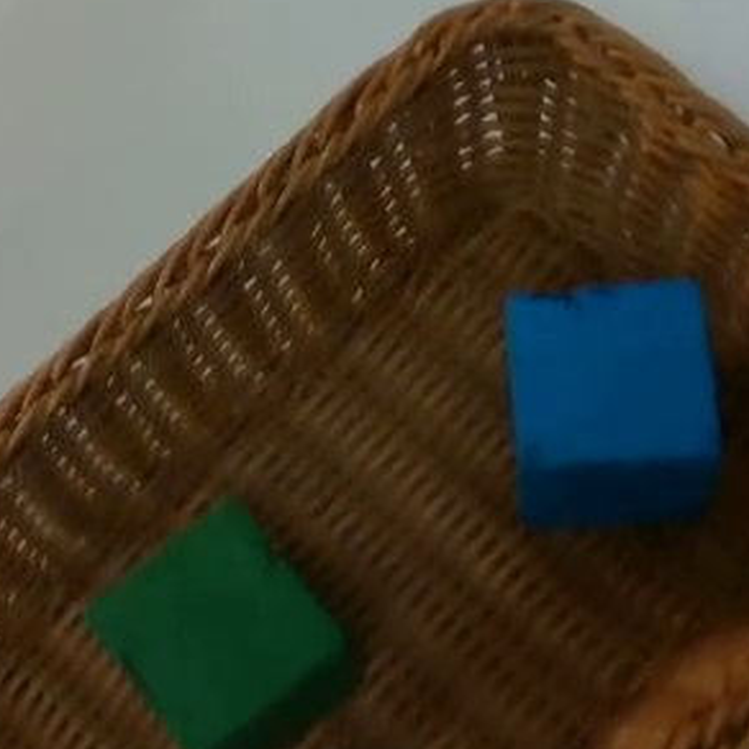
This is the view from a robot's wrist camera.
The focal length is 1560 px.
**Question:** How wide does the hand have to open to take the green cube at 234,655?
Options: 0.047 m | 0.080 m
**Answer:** 0.047 m

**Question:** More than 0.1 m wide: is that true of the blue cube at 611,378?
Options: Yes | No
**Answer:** No

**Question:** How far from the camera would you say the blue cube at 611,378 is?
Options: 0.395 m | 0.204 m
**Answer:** 0.395 m

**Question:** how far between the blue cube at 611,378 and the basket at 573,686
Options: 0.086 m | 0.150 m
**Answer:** 0.086 m

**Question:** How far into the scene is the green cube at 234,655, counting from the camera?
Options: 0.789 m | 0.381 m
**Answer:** 0.381 m

